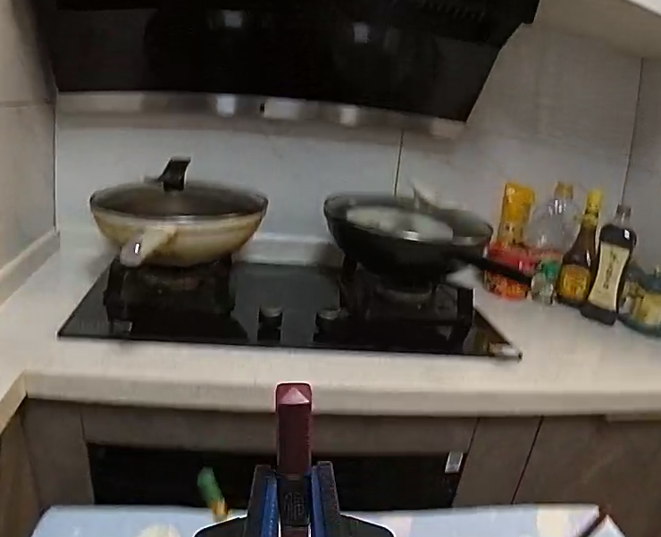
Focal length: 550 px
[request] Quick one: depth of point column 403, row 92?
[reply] 113 centimeters.
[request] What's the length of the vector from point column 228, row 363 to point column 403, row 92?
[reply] 70 centimeters.
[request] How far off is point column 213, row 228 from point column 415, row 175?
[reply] 59 centimeters.
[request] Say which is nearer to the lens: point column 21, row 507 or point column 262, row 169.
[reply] Point column 21, row 507.
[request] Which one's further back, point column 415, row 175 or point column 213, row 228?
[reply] Point column 415, row 175.
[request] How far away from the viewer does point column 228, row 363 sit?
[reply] 76 centimeters.
